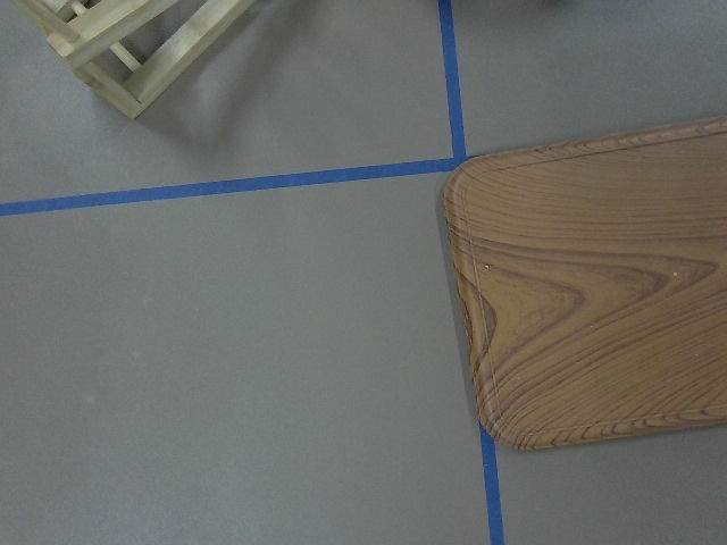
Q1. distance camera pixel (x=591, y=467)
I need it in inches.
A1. 15.1 inches

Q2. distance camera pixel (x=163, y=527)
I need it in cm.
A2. 40.6 centimeters

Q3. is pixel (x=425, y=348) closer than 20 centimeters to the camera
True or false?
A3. false

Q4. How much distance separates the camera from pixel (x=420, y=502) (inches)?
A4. 15.4 inches

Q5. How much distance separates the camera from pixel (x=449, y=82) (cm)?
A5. 41.0 centimeters

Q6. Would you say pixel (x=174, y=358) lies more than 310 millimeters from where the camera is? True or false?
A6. true

